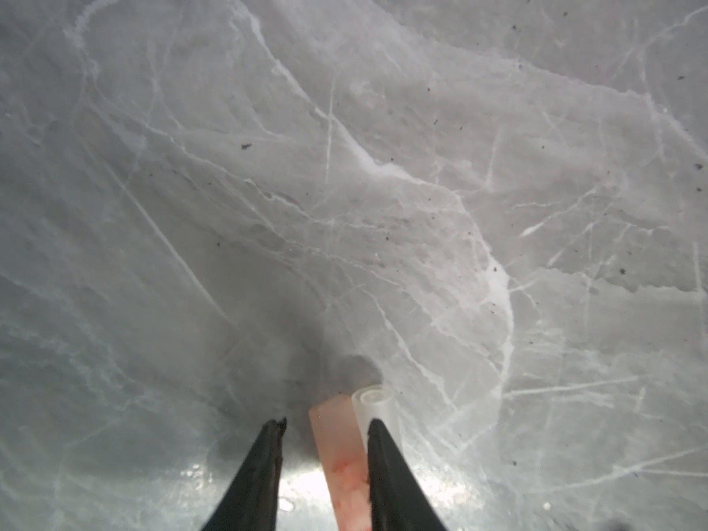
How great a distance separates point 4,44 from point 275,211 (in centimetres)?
10.3

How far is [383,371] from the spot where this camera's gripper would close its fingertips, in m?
0.03

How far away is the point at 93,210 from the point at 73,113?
0.03 meters

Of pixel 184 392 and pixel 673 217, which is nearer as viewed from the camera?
pixel 184 392

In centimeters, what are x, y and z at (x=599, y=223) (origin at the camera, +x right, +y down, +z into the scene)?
(10.5, -1.7, 13.9)

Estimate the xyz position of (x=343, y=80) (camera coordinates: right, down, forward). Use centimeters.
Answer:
(-0.5, -6.7, 11.5)

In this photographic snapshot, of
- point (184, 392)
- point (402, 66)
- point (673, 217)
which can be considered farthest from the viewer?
point (673, 217)

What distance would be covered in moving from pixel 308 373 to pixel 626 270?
5.66 inches

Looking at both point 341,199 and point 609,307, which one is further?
point 609,307

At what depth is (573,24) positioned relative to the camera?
0.458 ft

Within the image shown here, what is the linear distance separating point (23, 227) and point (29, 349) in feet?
0.13

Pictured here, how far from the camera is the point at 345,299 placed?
0.370 feet

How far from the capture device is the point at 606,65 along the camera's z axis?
0.14 meters

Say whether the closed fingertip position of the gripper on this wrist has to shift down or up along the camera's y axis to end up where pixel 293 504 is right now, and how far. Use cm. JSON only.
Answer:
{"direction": "down", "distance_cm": 3.0}

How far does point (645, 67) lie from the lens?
0.15 meters

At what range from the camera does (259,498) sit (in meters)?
0.06

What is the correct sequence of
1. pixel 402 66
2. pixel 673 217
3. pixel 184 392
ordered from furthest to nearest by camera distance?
1. pixel 673 217
2. pixel 402 66
3. pixel 184 392

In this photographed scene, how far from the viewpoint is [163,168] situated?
3.91 inches

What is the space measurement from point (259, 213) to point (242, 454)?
0.08m

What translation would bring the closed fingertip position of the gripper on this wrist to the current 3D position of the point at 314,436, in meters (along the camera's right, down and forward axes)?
(-0.005, 0.007, 0.016)

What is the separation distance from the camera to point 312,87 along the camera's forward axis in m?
0.11

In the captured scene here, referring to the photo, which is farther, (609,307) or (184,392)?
(609,307)

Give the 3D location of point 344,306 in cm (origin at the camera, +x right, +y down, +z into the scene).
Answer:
(-0.4, 1.5, 11.3)

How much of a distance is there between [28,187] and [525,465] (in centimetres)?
20.9

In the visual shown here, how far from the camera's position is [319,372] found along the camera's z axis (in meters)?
0.11

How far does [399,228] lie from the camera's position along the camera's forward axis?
0.389 feet

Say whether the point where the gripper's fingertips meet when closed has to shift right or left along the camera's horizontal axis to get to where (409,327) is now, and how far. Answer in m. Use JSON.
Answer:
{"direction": "right", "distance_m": 0.031}
